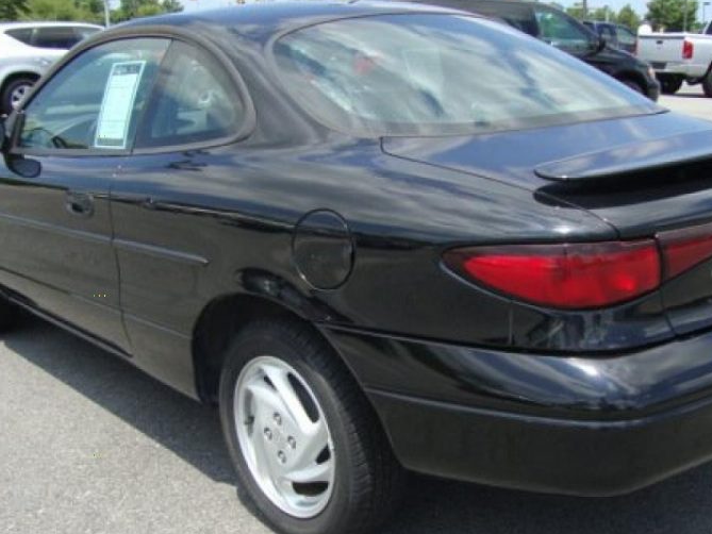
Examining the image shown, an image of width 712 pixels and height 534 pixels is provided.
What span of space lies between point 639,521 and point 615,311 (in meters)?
1.02

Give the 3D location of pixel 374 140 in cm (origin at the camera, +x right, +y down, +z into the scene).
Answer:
(5, -36, 258)

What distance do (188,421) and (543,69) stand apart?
1964mm

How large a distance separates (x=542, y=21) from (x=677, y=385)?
12455mm

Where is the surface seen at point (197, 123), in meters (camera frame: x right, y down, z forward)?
(-0.53, -0.47, 3.05)

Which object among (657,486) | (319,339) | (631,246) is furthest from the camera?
(657,486)

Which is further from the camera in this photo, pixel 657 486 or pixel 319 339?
pixel 657 486

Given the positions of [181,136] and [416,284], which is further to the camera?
[181,136]

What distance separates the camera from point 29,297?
4.11 m

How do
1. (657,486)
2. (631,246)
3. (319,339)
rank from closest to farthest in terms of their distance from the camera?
(631,246)
(319,339)
(657,486)

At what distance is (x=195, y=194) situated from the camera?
2.85m

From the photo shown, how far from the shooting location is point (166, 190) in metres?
2.97

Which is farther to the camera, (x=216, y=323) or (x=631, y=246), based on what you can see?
(x=216, y=323)

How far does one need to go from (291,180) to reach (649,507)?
155 cm

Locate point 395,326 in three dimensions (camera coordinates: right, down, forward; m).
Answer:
(0.10, 0.15, 2.26)

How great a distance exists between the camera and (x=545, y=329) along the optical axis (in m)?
2.08

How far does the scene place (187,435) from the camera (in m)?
3.56

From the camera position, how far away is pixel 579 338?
2.07 metres

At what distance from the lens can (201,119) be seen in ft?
9.96

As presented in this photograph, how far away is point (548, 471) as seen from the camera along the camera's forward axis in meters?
2.13

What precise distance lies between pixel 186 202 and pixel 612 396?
1.49 m

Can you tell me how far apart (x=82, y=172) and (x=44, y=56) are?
13803mm

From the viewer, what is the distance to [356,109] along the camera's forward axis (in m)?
2.75
